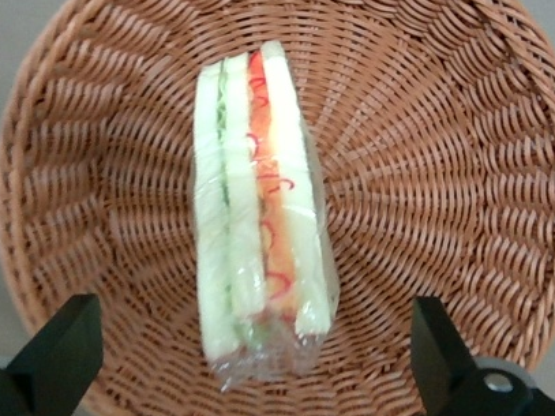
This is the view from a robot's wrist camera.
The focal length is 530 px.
How much should the hand move in the plane at right angles to the fingers to point right at the wrapped sandwich? Report lengths in cm. Count left and down as positive. (0.4, -1.5)
Find the left/right offset of the wicker basket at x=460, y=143 relative to the tips of the gripper. Report lengths in cm. Use signs: + is left. -10.2
Tell me the up/down offset of the wicker basket relative to the end effector's line of sight in the wrist image. Report lengths in cm. Use signs: + is down. -2.5
If the hand keeps moving straight where it points, how far until the fingertips are level with the wicker basket? Report lengths in cm. 13.6
What's the along-axis gap between the gripper tips and the wrapped sandwich? Report lengths in cm. 4.6
